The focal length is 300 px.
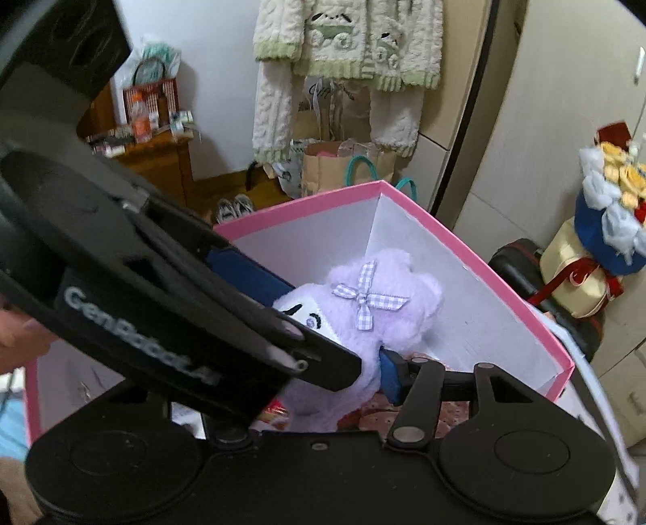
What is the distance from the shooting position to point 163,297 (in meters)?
0.048

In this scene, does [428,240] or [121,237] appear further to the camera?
[428,240]

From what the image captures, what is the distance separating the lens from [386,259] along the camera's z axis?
5.84 inches

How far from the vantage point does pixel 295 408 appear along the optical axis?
12.6 centimetres

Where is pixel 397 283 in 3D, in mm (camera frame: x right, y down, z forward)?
(36, 1, 136)

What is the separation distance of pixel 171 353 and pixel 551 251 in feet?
2.349

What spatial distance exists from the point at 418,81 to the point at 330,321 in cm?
89.9

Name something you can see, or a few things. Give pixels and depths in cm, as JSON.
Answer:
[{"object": "box walls", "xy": [485, 275], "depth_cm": 18.2}, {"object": "plush toy", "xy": [388, 291], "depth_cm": 13.4}, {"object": "knitted cardigan", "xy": [343, 61], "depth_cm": 64.2}]

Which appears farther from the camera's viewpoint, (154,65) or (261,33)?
(154,65)

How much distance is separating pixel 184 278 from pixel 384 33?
92.6cm

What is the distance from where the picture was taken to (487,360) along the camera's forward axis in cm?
19.8

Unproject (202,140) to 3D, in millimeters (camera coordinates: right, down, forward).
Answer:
(-564, -677, 1263)

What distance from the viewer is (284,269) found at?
0.815 feet

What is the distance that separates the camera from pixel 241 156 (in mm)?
1441

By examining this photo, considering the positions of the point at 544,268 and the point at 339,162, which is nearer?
the point at 544,268

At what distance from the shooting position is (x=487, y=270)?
17.9 centimetres

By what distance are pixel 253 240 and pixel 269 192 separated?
1.407 m

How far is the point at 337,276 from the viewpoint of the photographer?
15.0 centimetres
